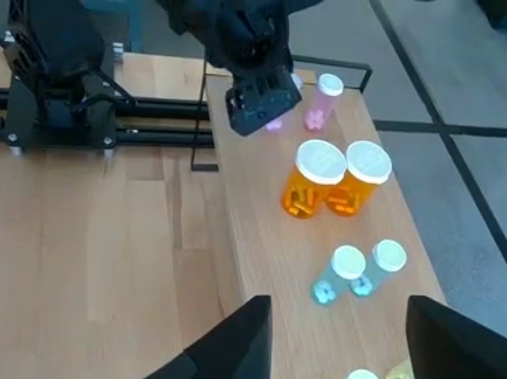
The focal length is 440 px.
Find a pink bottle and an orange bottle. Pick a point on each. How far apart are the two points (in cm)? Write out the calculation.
Pink bottle: pixel (330, 86), depth ≈ 46.1 cm
Orange bottle: pixel (318, 170), depth ≈ 38.5 cm
Offset across the image ≈ 10.1 cm
Depth offset = 46.1 - 38.5 = 7.6 cm
Total distance = √(offset across the image² + depth offset²) = √(10.1² + 7.6²) = 12.6 cm
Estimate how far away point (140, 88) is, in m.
0.67
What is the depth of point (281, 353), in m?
0.35
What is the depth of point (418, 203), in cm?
193.2
